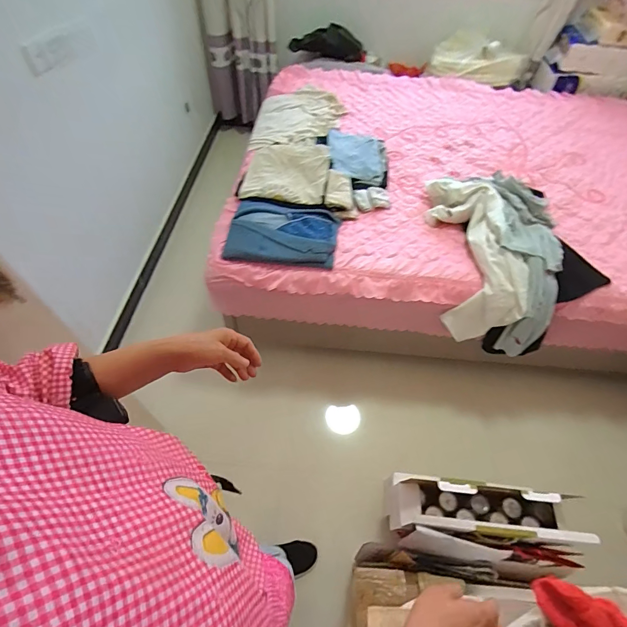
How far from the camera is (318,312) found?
1.299m

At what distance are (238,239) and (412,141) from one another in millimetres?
1096

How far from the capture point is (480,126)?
1892mm

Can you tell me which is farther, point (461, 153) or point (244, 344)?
point (461, 153)

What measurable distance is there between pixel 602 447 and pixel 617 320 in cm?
67.1

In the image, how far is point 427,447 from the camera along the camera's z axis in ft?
5.545

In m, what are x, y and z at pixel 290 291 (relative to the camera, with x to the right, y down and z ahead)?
(-0.077, -0.074, 1.228)

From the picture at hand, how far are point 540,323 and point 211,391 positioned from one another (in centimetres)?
136.7

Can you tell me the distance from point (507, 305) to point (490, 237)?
0.786 ft

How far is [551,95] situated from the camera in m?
2.175

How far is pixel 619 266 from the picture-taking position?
1.301 m

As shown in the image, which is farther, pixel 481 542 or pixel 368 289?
pixel 368 289

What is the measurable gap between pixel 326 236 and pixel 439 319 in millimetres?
506

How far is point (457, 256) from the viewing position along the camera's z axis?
4.249 feet

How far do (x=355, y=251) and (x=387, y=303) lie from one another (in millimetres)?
212

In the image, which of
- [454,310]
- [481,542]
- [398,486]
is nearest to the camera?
[481,542]

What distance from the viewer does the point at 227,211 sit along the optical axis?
53.82 inches

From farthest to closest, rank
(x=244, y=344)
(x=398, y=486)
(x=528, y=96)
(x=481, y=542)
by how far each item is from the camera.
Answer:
(x=528, y=96) → (x=398, y=486) → (x=481, y=542) → (x=244, y=344)

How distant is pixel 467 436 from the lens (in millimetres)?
1632

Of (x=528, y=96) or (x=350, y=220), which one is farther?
(x=528, y=96)

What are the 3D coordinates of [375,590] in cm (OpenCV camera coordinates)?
(15.4, 68.3, 88.8)

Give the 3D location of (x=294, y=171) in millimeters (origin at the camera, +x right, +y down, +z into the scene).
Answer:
(-74, -559, 1415)

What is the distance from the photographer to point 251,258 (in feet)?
4.012
